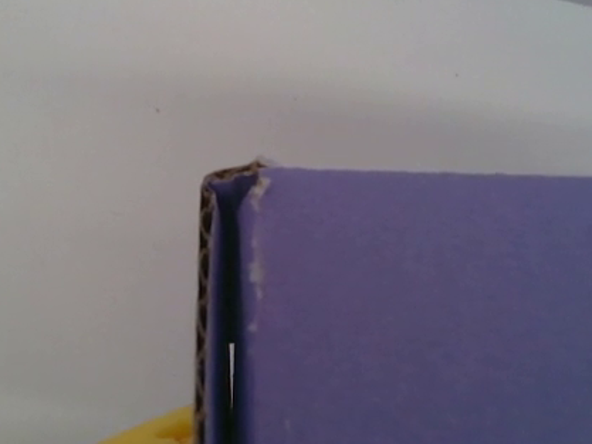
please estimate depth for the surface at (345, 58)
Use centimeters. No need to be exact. 34
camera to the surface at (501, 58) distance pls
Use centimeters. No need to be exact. 39
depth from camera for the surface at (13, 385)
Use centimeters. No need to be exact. 20
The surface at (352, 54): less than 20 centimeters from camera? nope
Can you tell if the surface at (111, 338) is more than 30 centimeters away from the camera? nope
